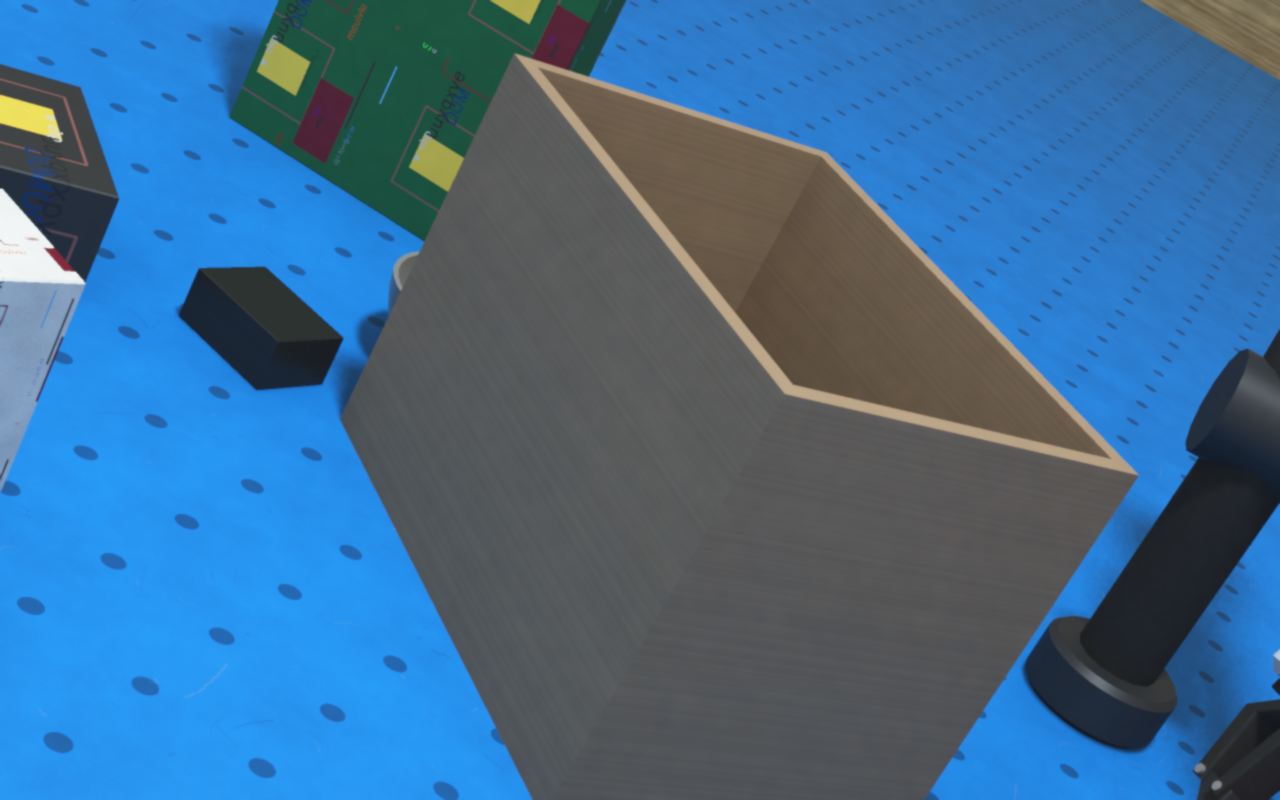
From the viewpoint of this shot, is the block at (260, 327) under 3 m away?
Yep.
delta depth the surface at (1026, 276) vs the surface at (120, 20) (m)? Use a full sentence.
Subtracting the depth of the surface at (120, 20) from that of the surface at (1026, 276) gives 0.520 m.
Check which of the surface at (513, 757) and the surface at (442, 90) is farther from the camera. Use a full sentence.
Of the two, the surface at (513, 757) and the surface at (442, 90), the farther is the surface at (442, 90).
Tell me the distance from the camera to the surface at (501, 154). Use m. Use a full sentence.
The surface at (501, 154) has a depth from the camera of 1.024 m.
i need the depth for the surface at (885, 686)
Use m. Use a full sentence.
The z-distance from the camera to the surface at (885, 686) is 0.936 m.
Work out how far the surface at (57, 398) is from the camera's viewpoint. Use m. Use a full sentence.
The surface at (57, 398) has a depth from the camera of 1.003 m.
